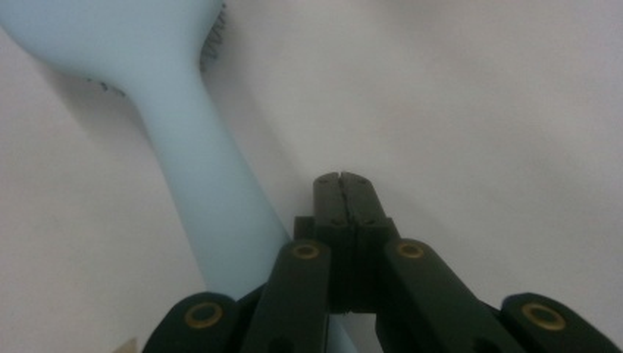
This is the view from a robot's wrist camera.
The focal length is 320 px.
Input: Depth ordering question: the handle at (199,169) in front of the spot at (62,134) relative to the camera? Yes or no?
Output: yes
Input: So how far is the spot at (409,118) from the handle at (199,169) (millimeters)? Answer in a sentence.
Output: distance from the spot at (409,118) to the handle at (199,169) is roughly 80 mm
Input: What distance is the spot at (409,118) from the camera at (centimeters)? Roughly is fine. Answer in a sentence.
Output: The distance between the lens and the spot at (409,118) is 12 cm.
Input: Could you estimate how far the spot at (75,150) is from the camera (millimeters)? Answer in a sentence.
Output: The camera sees the spot at (75,150) at a depth of 119 mm.
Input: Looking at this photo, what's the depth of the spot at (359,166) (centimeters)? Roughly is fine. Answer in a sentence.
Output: The distance from the camera to the spot at (359,166) is 12 cm.
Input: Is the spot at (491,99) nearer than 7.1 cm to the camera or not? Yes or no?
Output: no
